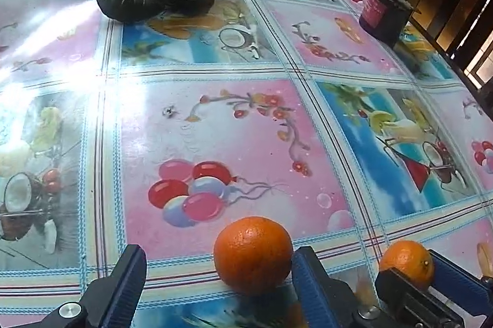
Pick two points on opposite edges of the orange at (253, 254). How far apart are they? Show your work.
Real span ≈ 3.4 cm
Edge pixels: (253, 216), (253, 294)
Span in pixels = 294 - 216 = 78 px
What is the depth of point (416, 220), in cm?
17.6
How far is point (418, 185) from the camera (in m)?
0.192
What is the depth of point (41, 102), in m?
0.181
